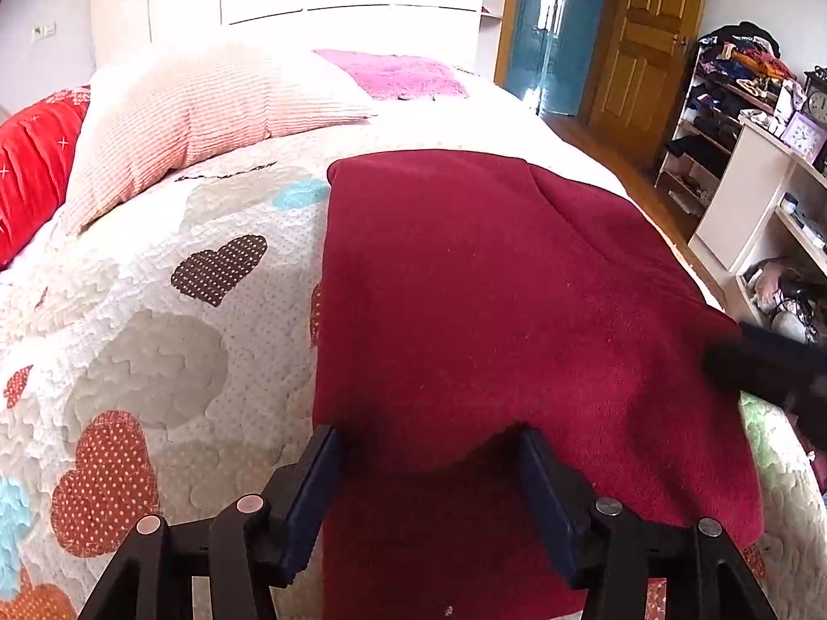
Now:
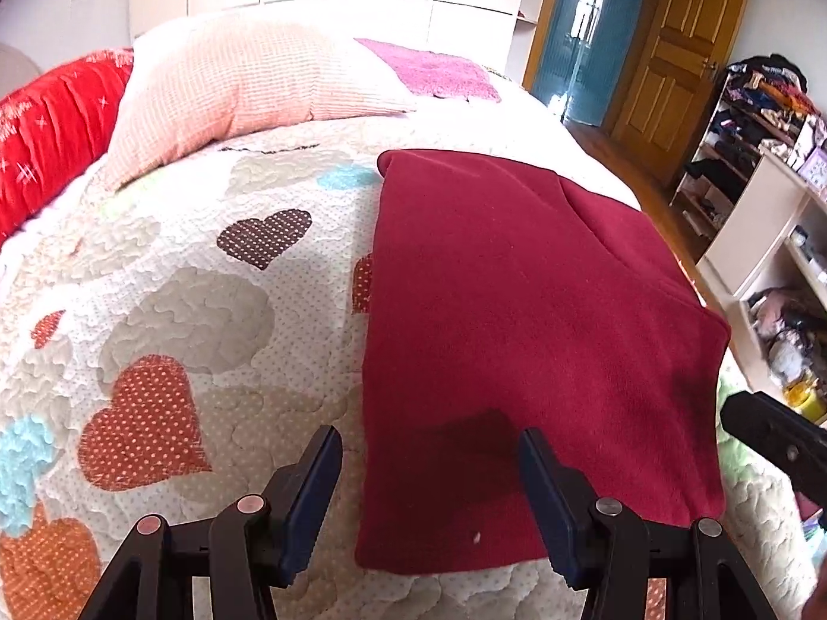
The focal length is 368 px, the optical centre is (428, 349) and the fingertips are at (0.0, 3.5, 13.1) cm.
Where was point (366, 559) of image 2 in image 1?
out of view
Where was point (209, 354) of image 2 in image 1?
[163, 407]
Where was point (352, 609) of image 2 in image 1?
out of view
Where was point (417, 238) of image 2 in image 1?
[371, 251]
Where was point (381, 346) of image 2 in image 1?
[337, 376]
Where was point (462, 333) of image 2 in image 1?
[429, 350]
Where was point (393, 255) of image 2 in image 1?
[344, 273]
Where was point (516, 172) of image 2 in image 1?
[483, 165]
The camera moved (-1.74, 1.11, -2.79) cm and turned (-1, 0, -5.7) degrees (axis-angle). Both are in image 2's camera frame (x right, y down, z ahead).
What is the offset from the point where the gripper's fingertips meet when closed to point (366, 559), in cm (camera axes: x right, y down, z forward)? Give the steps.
Match in image 1: out of view, so can't triangulate
Depth ≈ 12.6 cm
Right of the camera ≈ -2.4 cm
Down from the camera ≈ 8.3 cm
From the fingertips = (right, down, depth) − fingertips = (-2.4, 8.3, 12.6) − (0.0, 3.5, 13.1) = (-2.4, 4.8, -0.5) cm
Between the fingers? no
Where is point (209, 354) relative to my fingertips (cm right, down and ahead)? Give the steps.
Match in image 1: (163, 407)
Lens distortion: too large to triangulate
Depth ≈ 18.8 cm
Right of the camera ≈ -12.8 cm
Down from the camera ≈ 0.3 cm
From the fingertips = (right, down, depth) − fingertips = (-12.8, 0.3, 18.8) − (0.0, 3.5, 13.1) = (-12.8, -3.2, 5.7) cm
Between the fingers? no
